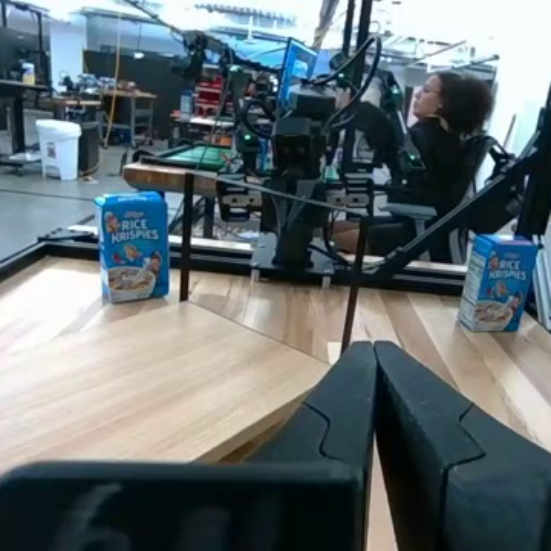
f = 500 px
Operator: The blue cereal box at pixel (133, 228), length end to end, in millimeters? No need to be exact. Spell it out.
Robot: One hundred thirty-three millimetres
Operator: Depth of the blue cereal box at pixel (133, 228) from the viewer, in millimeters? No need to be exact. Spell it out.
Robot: Five hundred ninety-four millimetres
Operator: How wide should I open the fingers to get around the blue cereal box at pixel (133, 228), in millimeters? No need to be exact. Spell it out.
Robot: Seventy-seven millimetres
